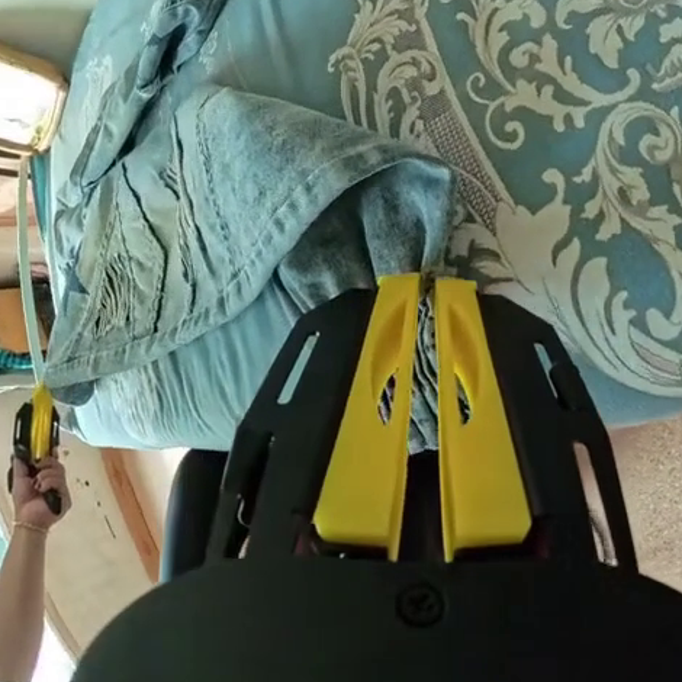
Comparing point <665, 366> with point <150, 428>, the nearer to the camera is point <665, 366>.
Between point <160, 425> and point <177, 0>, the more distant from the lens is point <160, 425>.
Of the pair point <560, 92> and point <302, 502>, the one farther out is point <560, 92>.
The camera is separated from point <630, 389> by 16.5 cm.
